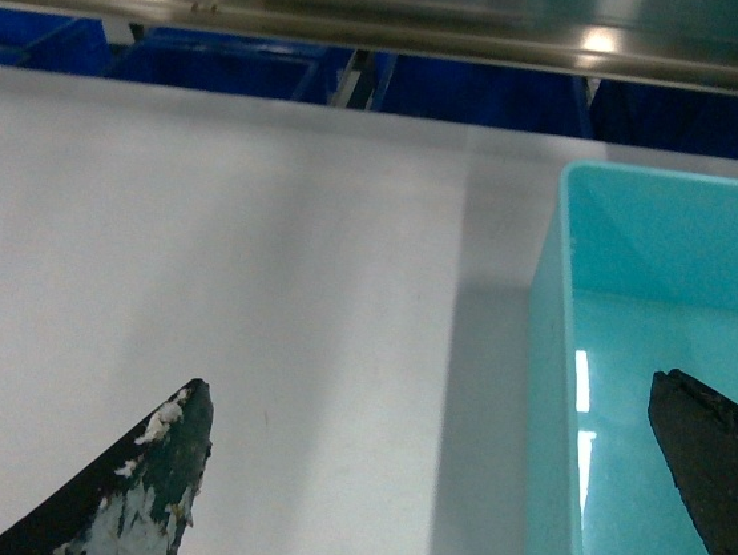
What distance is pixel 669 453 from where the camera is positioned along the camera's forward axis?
9.4cm

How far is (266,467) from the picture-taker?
0.909 ft

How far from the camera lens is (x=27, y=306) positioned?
338 millimetres

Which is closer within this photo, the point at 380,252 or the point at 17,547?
the point at 17,547

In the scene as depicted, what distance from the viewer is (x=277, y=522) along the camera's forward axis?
262 mm

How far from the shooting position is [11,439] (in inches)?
11.34

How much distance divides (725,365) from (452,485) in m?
0.17

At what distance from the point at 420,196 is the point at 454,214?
1.12 inches

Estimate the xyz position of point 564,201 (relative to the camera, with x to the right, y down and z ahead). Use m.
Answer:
(0.085, -0.033, 0.231)

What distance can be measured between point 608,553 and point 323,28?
1.245 feet

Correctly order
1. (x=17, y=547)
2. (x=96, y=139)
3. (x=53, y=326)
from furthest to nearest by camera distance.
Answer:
1. (x=96, y=139)
2. (x=53, y=326)
3. (x=17, y=547)

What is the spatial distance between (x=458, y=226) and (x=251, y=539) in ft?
0.75

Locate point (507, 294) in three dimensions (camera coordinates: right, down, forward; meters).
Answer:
(0.087, 0.011, 0.337)

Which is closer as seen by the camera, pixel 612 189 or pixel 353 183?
pixel 612 189

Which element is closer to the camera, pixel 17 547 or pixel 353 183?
pixel 17 547

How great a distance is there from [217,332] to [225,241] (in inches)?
2.80

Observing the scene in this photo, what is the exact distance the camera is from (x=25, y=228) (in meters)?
0.38

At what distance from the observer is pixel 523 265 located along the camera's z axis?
13.79 inches

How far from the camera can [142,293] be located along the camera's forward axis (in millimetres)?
343

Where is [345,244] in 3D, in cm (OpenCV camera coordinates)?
(-1.6, -2.3, 36.3)

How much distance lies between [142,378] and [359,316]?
12.8 centimetres

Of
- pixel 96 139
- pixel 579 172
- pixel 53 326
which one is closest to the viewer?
pixel 579 172

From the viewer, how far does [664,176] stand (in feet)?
0.80
